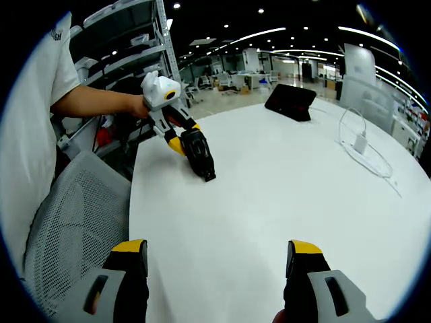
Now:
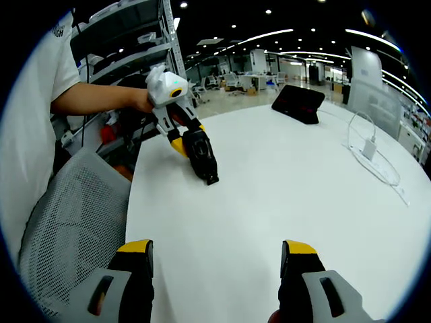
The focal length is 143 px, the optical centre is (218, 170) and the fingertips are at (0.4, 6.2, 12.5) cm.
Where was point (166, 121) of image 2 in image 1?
[162, 122]
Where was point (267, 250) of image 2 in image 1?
[264, 249]
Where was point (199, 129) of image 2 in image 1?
[195, 129]
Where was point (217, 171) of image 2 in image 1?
[214, 169]
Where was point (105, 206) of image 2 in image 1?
[106, 207]
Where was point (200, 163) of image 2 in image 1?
[197, 161]
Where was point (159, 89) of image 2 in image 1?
[154, 92]
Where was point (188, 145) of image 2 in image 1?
[185, 145]
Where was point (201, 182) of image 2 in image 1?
[199, 179]
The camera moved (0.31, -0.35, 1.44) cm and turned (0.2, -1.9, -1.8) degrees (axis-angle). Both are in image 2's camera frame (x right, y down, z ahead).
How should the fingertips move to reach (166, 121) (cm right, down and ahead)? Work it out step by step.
Same point in image 1: (162, 122)
Lens distortion: small
With the camera's turn undone = (162, 122) rotated by (-0.2, 1.9, 1.8) degrees = (169, 121)
Disparity in x = 169 - 166 = 3 px, too small to triangulate
Depth ~ 28.5 cm
Right of the camera ~ -11.3 cm
Down from the camera ~ -10.8 cm
From the fingertips = (right, down, depth) - fingertips = (-11.3, -10.8, 28.5) - (0.4, 6.2, 12.5) = (-11.7, -17.0, 16.0) cm
Is that point where the fingertips would close? no
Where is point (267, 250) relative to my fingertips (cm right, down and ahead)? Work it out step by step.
Same point in image 1: (264, 249)
Lens distortion: too large to triangulate
Depth ~ 15.3 cm
Right of the camera ~ 6.3 cm
Down from the camera ~ 10.2 cm
From the fingertips = (right, down, depth) - fingertips = (6.3, 10.2, 15.3) - (0.4, 6.2, 12.5) = (5.9, 4.0, 2.8) cm
Is that point where the fingertips would close? no
